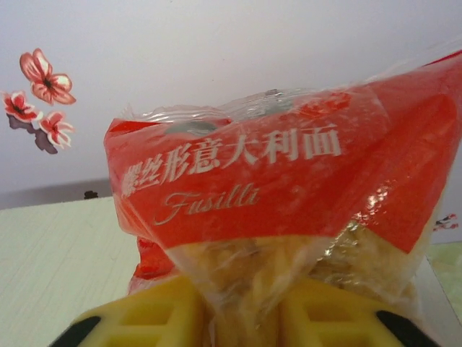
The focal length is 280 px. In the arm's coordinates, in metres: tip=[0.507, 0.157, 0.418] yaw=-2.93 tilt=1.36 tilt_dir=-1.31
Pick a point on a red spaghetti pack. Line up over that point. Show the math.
Red spaghetti pack: pixel (258, 191)
Where the gripper would land: (238, 284)
Error right in the image ~ 0.013 m
Error up in the image ~ 0.014 m
Image right, in the arm's axes = (cos(yaw), sin(yaw)) = (cos(-2.93), sin(-2.93)) = (-0.978, -0.210)
Image up, in the arm's axes = (-sin(yaw), cos(yaw)) = (0.210, -0.978)
Move = error right * image right + error up * image up = 0.013 * (-0.978, -0.210) + 0.014 * (0.210, -0.978) = (-0.010, -0.016) m
Target = tip + move = (0.507, 0.157) + (-0.010, -0.016) = (0.497, 0.141) m
Length of the move = sqrt((-0.010)**2 + (-0.016)**2) = 0.019 m
Already lined up (within 0.02 m)? 0.019 < 0.02, so yes
